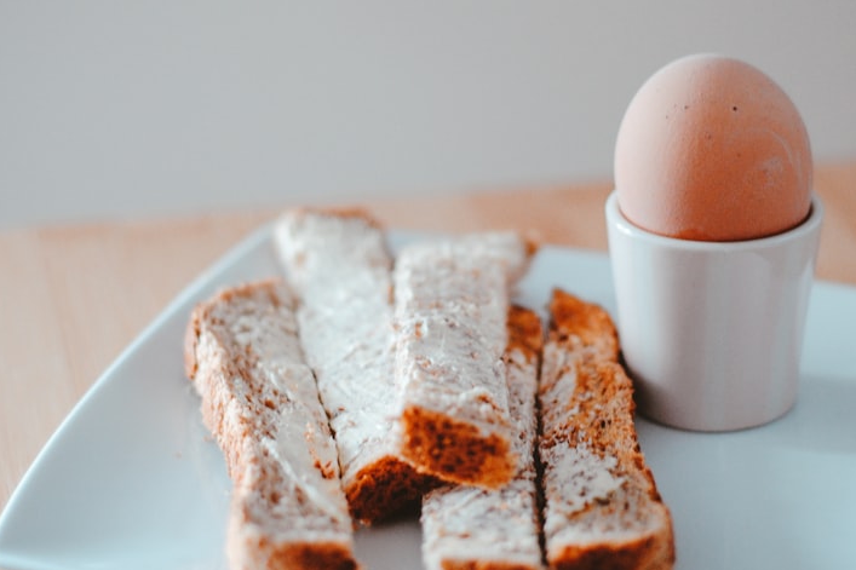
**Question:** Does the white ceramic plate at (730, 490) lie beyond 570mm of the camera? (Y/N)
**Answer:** N

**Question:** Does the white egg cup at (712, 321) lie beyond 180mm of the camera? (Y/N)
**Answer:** Y

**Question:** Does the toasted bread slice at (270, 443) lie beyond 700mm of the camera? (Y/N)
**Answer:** N

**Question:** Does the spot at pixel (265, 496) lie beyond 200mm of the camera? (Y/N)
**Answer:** Y

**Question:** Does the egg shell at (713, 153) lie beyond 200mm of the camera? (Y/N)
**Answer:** Y

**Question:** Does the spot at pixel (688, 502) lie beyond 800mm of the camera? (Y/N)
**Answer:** N

